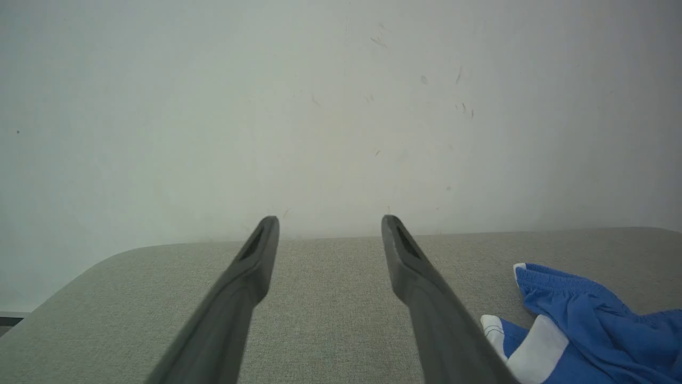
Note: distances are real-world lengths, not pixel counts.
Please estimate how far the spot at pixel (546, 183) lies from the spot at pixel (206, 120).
It comes to 0.692m.

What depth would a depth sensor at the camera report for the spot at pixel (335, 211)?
Looks like 0.564m.

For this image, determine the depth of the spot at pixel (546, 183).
Around 0.539m.

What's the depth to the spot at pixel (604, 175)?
0.532m, roughly.

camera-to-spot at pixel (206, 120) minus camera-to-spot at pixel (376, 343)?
Approximately 0.234m.

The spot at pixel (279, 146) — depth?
Its depth is about 0.505m.

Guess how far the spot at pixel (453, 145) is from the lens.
Looks like 0.505m.

